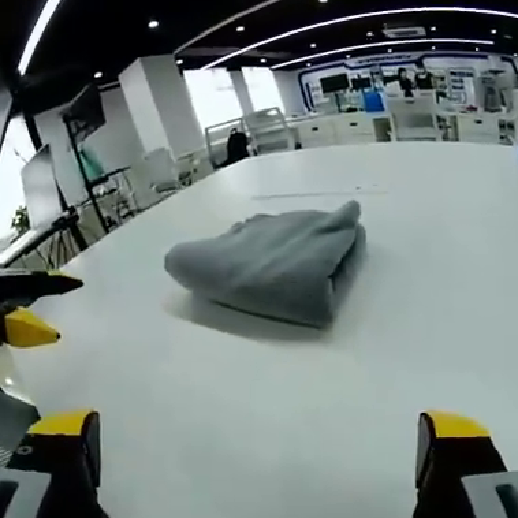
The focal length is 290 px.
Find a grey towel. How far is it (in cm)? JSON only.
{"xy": [279, 265], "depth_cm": 25.3}
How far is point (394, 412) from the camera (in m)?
0.16
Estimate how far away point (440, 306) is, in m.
0.21
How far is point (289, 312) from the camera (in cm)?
24.5
